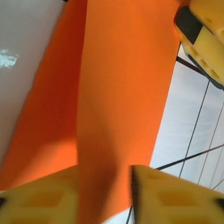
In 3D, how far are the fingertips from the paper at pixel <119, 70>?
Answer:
around 57 mm
